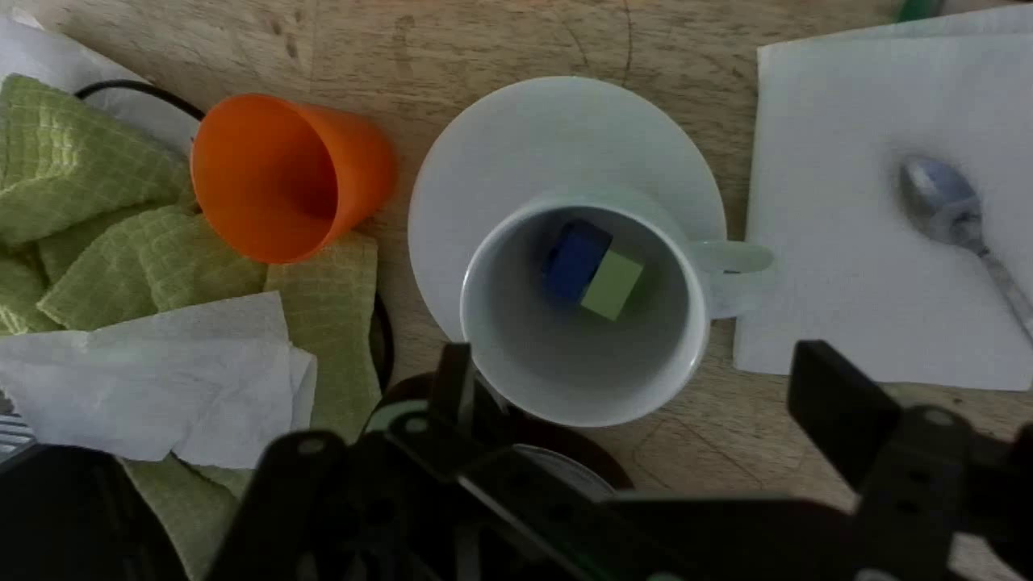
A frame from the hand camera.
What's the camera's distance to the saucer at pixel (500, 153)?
312 mm from the camera.
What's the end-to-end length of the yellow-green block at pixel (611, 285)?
Somewhere around 31 mm.
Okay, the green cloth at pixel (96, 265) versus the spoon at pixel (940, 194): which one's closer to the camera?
The spoon is closest.
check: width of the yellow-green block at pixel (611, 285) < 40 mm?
yes
